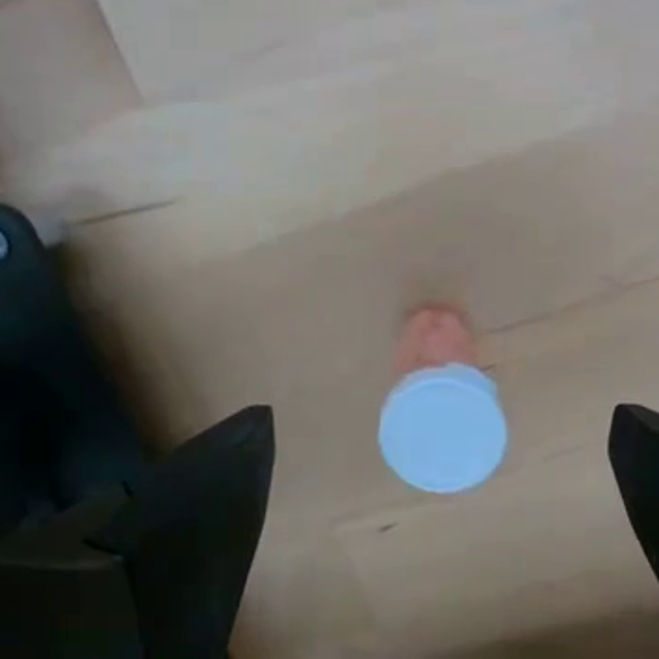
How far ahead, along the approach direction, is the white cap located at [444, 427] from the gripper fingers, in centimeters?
~1.2 cm
